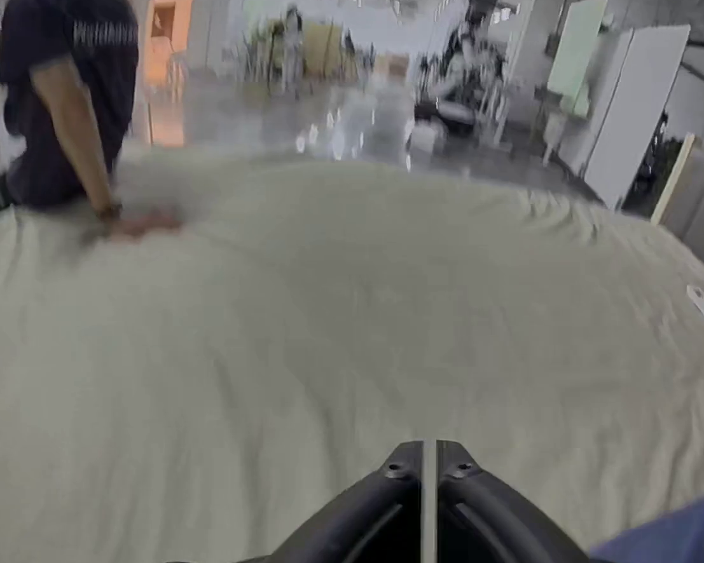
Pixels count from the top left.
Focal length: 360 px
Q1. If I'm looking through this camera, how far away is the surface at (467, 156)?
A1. 10.6 feet.

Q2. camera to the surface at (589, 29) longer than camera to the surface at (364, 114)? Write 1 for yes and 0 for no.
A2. 0

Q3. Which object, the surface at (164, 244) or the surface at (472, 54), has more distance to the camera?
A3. The surface at (472, 54).

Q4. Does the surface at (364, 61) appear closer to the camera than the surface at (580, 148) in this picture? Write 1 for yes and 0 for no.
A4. 0

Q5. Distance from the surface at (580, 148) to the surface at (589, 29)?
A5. 4.7 feet.

